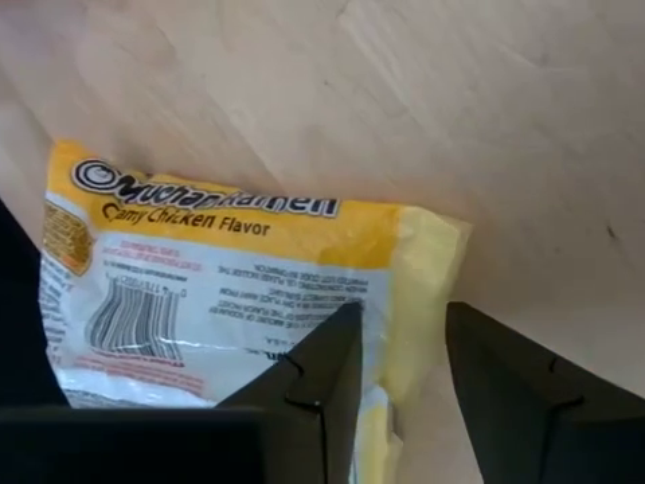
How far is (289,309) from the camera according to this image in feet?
0.392

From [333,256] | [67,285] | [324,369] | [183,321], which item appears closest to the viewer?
[324,369]

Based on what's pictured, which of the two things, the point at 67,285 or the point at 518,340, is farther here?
the point at 67,285

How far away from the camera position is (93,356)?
0.496ft

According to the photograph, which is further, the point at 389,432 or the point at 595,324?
the point at 389,432

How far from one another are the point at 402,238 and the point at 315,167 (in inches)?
1.36

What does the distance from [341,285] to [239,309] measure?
32 millimetres

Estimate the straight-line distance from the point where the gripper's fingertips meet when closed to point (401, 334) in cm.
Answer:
0.5

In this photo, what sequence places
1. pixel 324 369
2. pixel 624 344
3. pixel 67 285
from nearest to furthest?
pixel 324 369
pixel 624 344
pixel 67 285

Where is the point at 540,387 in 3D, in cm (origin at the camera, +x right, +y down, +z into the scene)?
(3.2, 2.1, 6.0)

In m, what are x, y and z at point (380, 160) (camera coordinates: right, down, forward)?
(0.015, -0.021, 0.110)

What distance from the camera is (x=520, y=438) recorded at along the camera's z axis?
64 millimetres

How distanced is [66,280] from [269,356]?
8.1 cm

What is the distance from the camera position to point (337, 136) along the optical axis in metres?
0.115

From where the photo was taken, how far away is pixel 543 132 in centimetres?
8.4

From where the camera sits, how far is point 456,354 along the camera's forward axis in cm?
9.4

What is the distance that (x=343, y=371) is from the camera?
7.0 centimetres

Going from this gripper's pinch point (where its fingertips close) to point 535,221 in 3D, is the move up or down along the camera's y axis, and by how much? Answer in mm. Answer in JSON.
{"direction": "up", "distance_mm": 24}

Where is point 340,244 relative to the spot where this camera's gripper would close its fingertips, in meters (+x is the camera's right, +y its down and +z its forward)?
(-0.015, -0.019, 0.005)

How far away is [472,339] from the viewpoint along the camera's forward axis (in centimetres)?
8.3

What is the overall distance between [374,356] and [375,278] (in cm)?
2.1

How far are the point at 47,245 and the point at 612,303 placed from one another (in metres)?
0.172

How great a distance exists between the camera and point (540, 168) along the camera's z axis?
0.284ft

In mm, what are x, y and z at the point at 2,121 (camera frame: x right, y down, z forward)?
(-169, -64, 244)

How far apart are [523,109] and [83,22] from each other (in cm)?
15.9

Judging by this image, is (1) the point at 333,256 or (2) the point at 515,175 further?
(1) the point at 333,256

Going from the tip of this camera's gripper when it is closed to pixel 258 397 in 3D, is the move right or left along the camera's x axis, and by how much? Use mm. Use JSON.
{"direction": "left", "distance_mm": 29}
